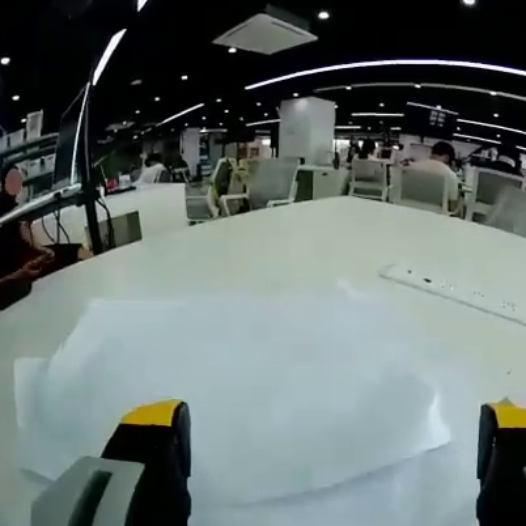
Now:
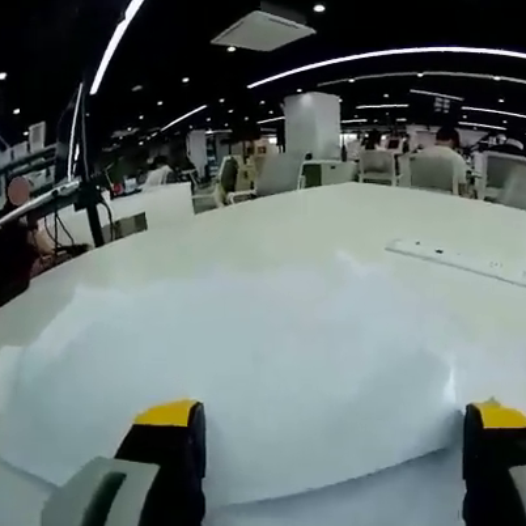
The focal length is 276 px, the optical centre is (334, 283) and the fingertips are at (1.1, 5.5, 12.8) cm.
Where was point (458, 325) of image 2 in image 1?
[443, 352]
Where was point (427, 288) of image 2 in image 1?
[417, 317]
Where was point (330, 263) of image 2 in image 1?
[324, 287]
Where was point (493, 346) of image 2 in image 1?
[471, 372]
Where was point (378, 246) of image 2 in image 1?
[370, 271]
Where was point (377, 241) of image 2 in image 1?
[369, 265]
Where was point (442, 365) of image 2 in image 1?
[427, 390]
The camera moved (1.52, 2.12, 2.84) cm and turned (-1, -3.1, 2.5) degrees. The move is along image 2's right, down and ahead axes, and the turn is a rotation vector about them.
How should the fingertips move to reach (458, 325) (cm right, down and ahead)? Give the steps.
Match in image 1: (443, 352)
Lens distortion: too large to triangulate
Depth by eye: about 18.1 cm
Right of the camera: about 8.9 cm
Down from the camera: about 3.0 cm
Offset = (right, down, depth) - fingertips = (8.9, 3.0, 18.1) - (1.1, 5.5, 12.8) = (7.8, -2.5, 5.3) cm
Is that point where the fingertips would close? no
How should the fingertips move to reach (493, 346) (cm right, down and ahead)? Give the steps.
Match in image 1: (471, 372)
Lens distortion: too large to triangulate
Depth by eye: about 15.8 cm
Right of the camera: about 10.6 cm
Down from the camera: about 4.2 cm
Offset = (right, down, depth) - fingertips = (10.6, 4.2, 15.8) - (1.1, 5.5, 12.8) = (9.5, -1.3, 3.0) cm
Is that point where the fingertips would close? no
